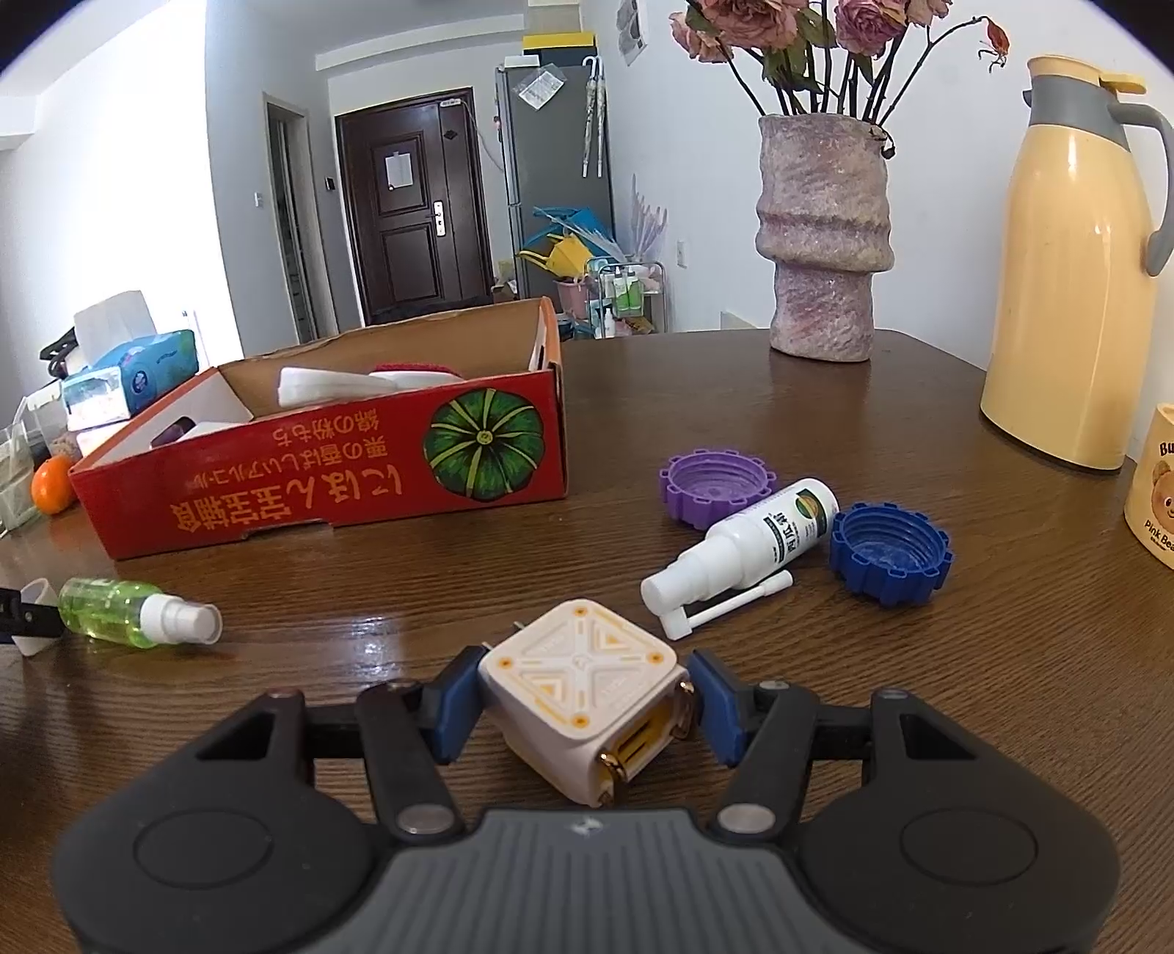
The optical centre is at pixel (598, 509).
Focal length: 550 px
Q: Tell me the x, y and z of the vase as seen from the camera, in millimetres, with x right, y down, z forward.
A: (206, -256, 394)
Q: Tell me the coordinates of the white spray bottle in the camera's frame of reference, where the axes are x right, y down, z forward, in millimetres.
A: (59, 5, 197)
